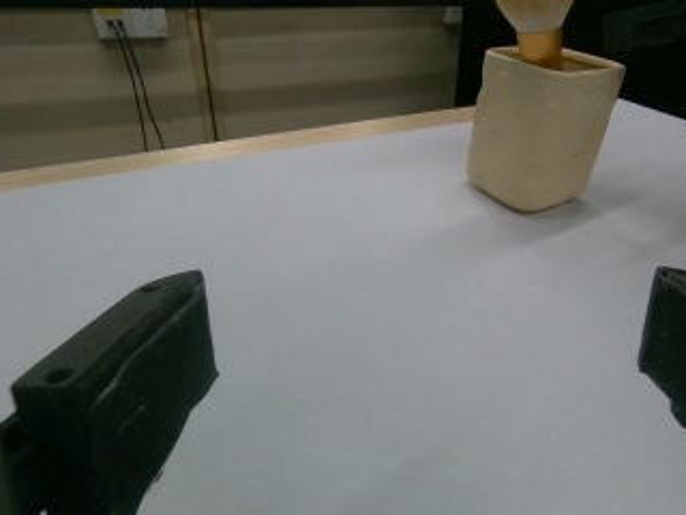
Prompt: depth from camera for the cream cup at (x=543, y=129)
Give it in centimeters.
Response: 32.4

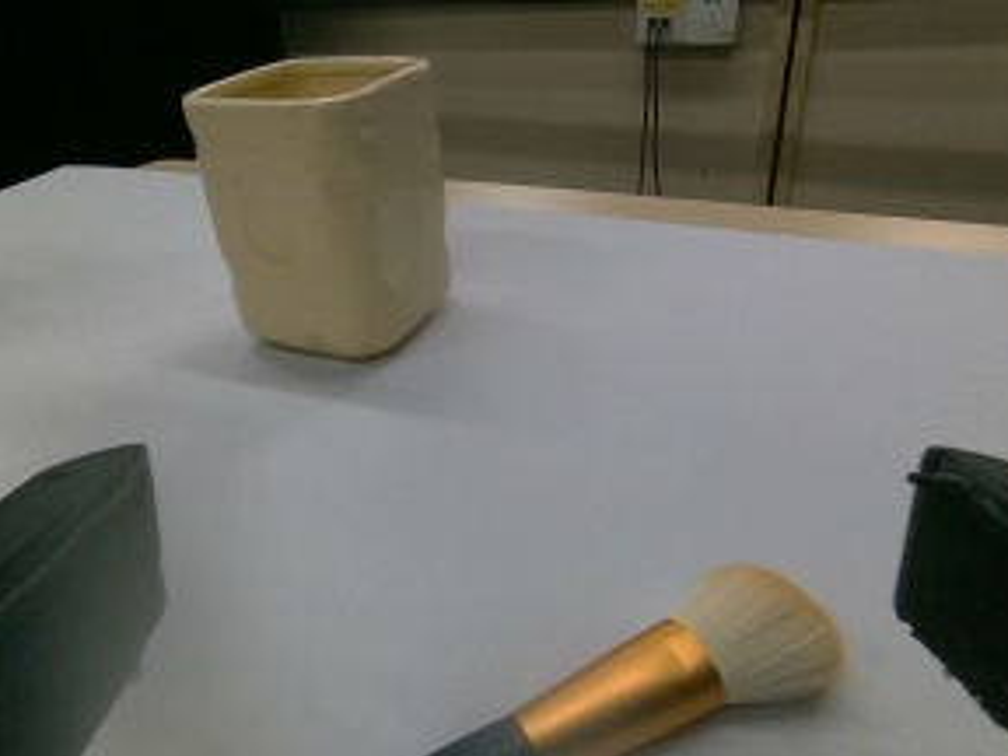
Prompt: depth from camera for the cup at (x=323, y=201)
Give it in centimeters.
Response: 28.3

